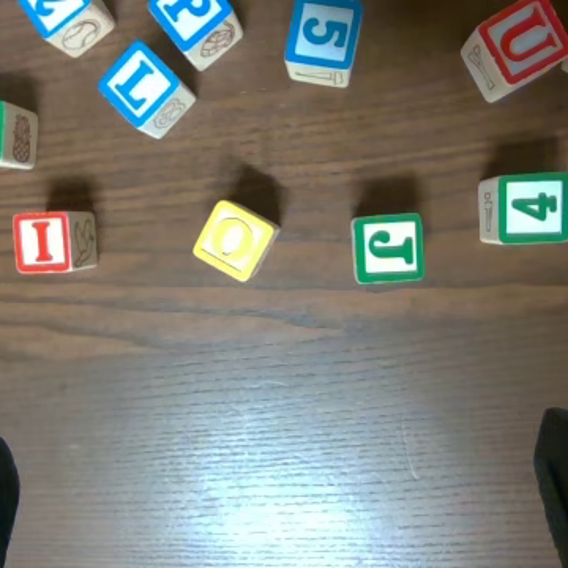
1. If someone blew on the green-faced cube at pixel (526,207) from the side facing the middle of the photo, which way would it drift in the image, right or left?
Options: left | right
right
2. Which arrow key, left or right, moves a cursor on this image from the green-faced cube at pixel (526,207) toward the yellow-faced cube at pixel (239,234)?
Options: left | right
left
